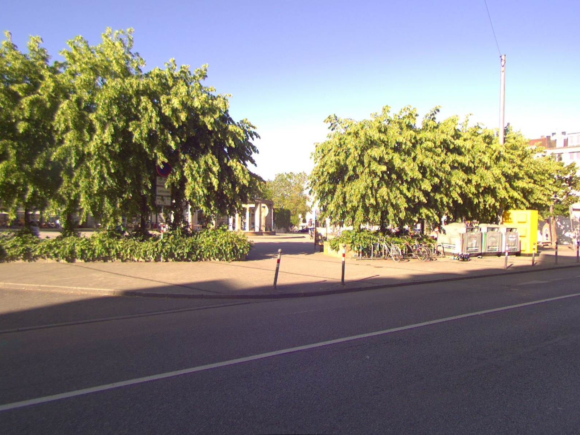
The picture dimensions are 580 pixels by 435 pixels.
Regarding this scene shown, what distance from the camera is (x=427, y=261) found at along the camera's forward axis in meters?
14.3

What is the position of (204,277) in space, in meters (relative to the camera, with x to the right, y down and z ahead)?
(-2.29, 1.56, 9.67)

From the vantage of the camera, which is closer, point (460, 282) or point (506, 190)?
point (460, 282)

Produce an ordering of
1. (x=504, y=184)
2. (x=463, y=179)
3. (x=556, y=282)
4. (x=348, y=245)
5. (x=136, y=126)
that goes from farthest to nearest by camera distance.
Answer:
(x=504, y=184), (x=463, y=179), (x=348, y=245), (x=136, y=126), (x=556, y=282)

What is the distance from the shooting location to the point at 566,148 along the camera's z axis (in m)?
67.2

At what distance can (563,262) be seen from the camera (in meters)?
15.3

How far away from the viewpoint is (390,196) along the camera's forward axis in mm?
15040

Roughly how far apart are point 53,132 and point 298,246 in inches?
493

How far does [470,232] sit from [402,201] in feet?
14.0

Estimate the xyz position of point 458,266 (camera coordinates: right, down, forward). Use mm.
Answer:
(6312, 1753, 13297)

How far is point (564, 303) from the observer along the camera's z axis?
272 inches

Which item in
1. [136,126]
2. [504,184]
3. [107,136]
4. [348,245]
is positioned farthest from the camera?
[504,184]

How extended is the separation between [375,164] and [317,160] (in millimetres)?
2657

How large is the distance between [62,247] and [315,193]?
10.5 meters

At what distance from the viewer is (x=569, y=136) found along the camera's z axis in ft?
223

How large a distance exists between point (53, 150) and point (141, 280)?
542 centimetres

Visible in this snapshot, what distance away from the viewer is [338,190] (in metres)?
16.4

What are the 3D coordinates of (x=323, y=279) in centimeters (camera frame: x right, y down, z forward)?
(93, 167, 996)

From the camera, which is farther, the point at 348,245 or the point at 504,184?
the point at 504,184

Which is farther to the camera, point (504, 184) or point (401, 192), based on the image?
point (504, 184)

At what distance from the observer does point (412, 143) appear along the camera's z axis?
17110mm

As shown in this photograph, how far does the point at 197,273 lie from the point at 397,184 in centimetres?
1001

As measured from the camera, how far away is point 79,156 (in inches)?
555
